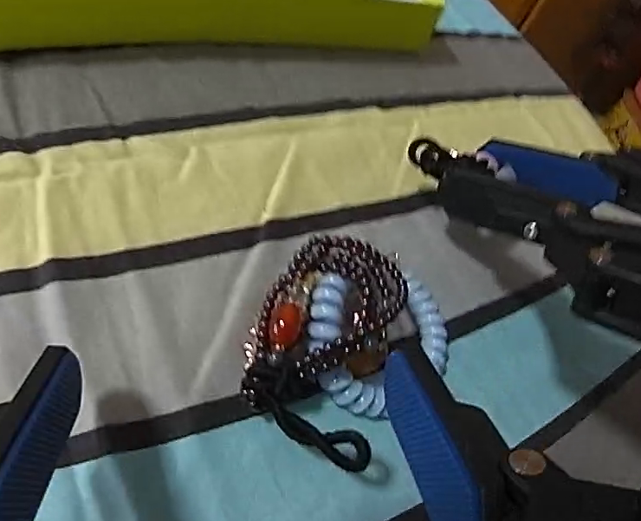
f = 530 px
[INFO] sensor-to-point [484, 308] distance (centimeters): 19.4
[INFO] deeper object, point [247, 115] vs point [113, 159]: point [247, 115]
[INFO] viewer distance to point [78, 428] (centimeters): 12.4
[INFO] viewer distance to point [590, 459] (centimeters): 17.7
